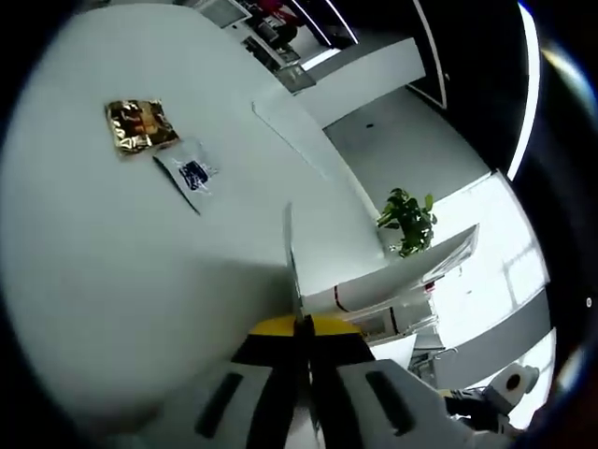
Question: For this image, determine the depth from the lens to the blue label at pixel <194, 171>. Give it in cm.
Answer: 14.5 cm

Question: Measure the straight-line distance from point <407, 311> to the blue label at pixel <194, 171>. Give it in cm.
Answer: 22.1 cm

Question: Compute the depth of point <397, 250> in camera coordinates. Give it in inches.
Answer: 39.3 in

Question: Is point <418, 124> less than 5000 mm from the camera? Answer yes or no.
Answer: Yes

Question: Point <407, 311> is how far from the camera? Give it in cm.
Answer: 14.3 cm

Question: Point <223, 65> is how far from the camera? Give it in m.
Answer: 0.297 m

